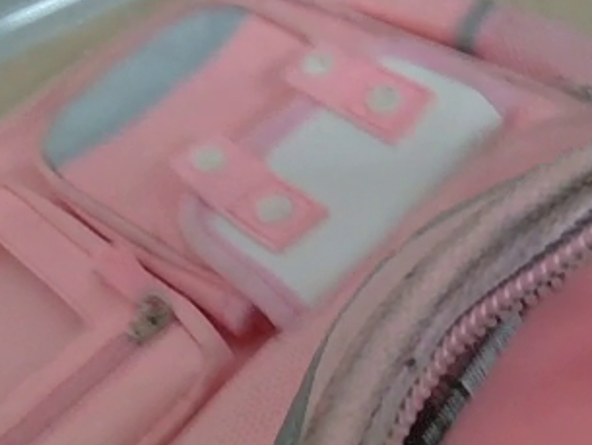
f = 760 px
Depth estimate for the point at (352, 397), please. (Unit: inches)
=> 2.8 inches
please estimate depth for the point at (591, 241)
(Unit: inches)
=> 3.2 inches
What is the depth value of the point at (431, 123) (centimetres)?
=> 26.6 centimetres
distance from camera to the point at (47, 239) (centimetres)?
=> 27.4 centimetres
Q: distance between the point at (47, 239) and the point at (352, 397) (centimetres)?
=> 22.5 centimetres
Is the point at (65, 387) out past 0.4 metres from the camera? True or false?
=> False
